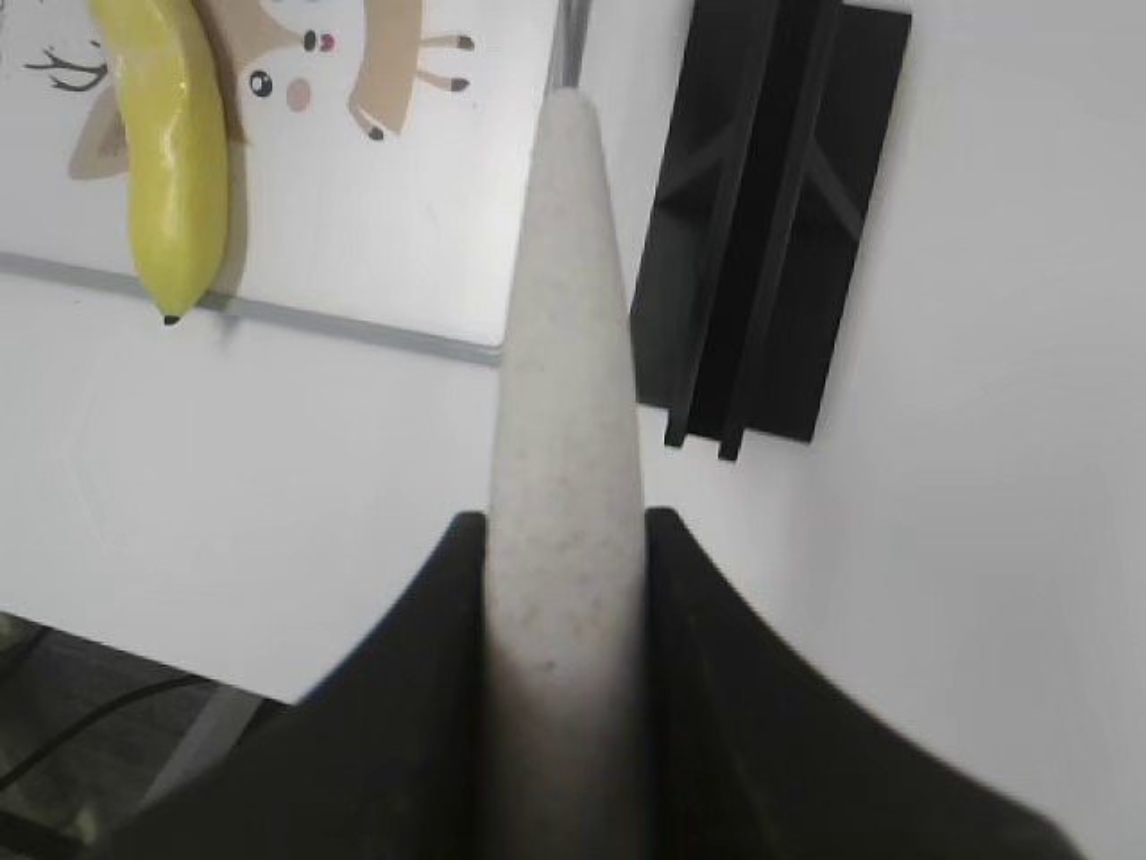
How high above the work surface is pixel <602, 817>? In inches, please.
10.3 inches.
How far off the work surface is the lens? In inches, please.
13.5 inches.
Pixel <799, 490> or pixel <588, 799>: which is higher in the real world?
Pixel <588, 799>.
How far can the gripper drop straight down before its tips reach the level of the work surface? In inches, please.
8.9 inches.
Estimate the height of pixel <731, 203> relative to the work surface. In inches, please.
4.9 inches.
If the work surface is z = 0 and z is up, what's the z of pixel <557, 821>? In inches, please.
10.3 inches.
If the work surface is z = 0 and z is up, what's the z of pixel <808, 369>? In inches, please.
0.0 inches.
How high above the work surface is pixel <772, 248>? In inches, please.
4.7 inches.
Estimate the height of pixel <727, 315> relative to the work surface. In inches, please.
4.6 inches.
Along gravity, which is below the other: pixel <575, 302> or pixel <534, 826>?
Pixel <575, 302>.
